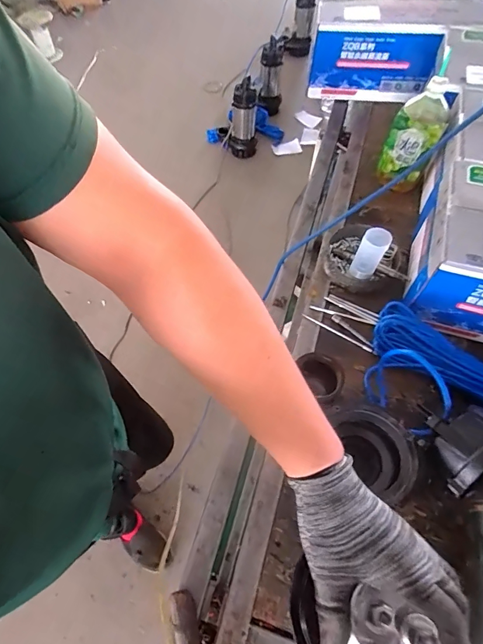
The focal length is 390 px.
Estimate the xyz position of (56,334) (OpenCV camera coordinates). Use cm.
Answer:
(-14.2, 1.0, 28.7)

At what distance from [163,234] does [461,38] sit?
3.276ft

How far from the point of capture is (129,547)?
1179 mm

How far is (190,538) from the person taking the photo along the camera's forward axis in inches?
48.33

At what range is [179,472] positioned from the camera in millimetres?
1313

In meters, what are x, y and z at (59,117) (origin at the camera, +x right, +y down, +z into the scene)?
(-0.109, -0.121, 0.230)

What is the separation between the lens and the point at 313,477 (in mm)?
334

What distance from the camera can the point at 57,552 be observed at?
1.040 ft

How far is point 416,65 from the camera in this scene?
0.987 metres

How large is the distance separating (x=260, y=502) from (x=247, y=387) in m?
0.317

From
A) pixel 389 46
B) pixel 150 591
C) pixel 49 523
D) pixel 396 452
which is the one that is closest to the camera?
pixel 49 523

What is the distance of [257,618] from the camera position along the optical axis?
1.617ft

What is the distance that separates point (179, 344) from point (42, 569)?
8.83 inches

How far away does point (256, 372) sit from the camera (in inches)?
12.76

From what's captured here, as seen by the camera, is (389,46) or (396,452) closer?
(396,452)

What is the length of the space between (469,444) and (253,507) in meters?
0.304

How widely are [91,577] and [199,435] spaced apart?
1.808ft

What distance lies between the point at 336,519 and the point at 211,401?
3.493ft

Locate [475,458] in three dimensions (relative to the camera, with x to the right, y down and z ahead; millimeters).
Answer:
(292, 173, 500)

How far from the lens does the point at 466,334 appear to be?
2.303ft

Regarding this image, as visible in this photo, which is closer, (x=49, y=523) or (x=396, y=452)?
(x=49, y=523)

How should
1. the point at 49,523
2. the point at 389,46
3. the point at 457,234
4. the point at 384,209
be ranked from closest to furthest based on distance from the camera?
the point at 49,523 < the point at 457,234 < the point at 384,209 < the point at 389,46

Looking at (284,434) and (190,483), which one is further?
(190,483)
